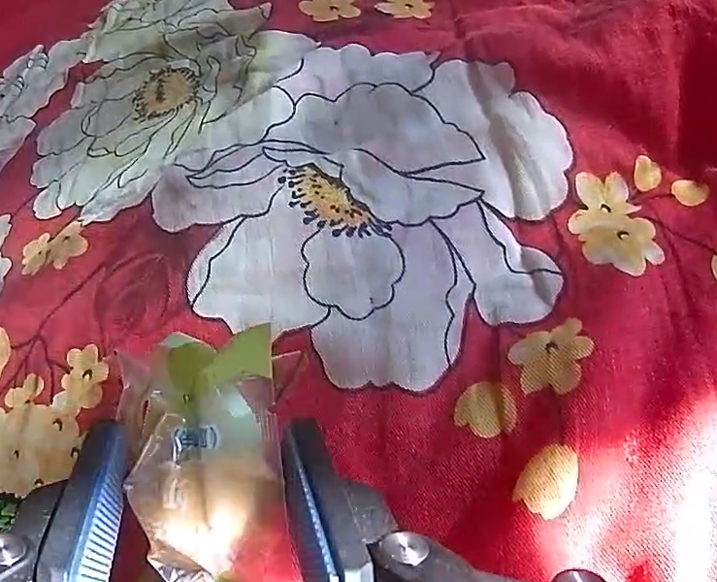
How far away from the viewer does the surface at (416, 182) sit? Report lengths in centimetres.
I'd say 18.8 cm.
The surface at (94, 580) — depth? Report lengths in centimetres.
7.5 cm from the camera.
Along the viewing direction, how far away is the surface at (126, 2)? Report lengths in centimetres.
39.2 cm or so.
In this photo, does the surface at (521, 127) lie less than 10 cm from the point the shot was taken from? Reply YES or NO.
NO
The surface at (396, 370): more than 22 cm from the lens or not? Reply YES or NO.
NO
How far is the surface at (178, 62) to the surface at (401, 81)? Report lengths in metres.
Looks like 0.149 m.
